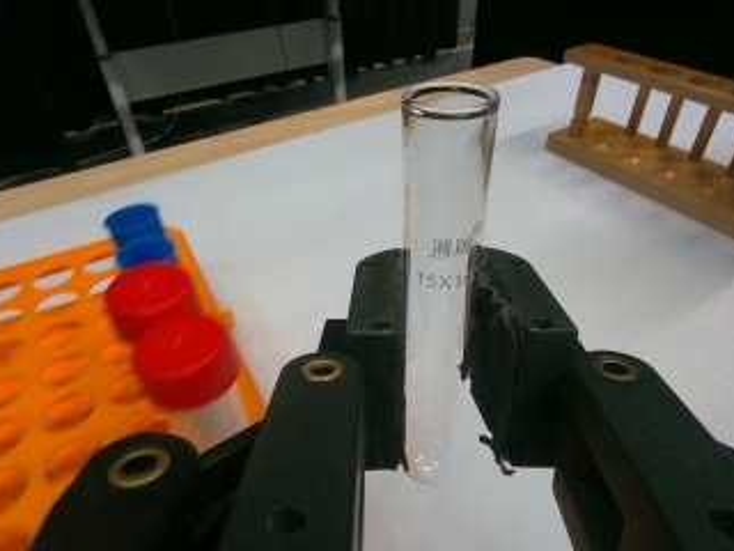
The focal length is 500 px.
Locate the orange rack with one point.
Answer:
(10, 379)

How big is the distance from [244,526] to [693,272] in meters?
0.338

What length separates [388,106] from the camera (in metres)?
0.577

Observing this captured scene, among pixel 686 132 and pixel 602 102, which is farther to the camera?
pixel 602 102

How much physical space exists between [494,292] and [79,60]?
206.1cm

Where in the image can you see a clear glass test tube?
(448, 242)

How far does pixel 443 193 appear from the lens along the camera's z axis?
0.080 metres

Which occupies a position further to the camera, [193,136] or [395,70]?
[395,70]

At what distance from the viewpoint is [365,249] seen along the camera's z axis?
33.6 cm

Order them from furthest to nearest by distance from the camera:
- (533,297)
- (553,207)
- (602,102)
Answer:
(602,102)
(553,207)
(533,297)

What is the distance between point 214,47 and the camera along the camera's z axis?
165.8 centimetres

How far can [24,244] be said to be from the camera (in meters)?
0.354

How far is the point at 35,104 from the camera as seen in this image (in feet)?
4.700

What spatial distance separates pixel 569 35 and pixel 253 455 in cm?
141.9

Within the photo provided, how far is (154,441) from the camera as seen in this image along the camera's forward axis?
62mm

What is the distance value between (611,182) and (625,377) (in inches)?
14.72

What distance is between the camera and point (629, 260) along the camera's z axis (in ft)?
1.036

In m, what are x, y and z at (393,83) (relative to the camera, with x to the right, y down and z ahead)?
(0.125, -0.892, 2.316)

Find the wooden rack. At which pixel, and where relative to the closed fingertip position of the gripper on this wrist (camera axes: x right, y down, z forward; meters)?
(732, 182), offset (0.260, -0.078, 0.246)

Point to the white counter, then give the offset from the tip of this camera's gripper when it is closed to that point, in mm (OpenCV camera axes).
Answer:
(615, 334), offset (122, 25, 155)

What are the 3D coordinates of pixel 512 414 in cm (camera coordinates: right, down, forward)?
(2.3, 2.2, 7.9)
